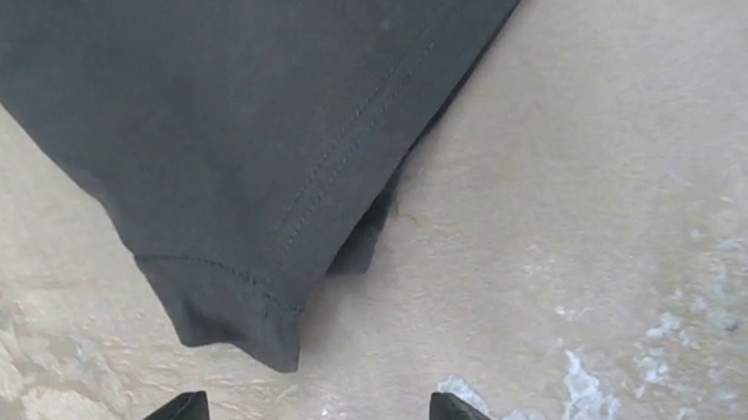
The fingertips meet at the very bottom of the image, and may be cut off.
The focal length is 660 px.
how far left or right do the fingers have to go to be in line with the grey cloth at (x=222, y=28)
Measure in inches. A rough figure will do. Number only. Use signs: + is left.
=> 1
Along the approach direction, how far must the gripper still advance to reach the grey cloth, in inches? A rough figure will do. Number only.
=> 4
